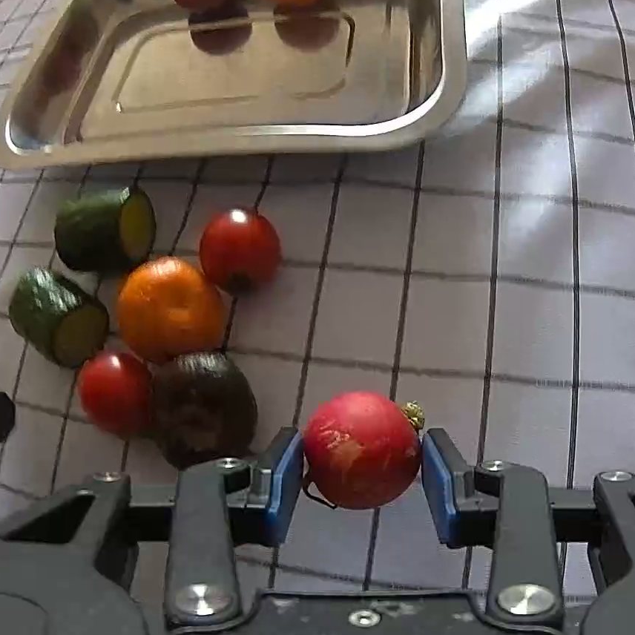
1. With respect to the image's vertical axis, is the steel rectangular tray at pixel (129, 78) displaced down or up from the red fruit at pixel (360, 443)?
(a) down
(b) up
b
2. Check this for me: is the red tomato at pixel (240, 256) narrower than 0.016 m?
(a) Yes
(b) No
b
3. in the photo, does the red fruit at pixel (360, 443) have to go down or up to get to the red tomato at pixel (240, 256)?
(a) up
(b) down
a
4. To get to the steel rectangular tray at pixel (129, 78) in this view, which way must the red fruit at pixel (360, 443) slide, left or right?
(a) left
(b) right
a
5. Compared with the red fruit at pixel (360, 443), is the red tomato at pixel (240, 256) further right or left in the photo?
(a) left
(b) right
a
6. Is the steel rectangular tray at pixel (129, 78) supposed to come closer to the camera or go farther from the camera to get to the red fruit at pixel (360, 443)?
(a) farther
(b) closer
b
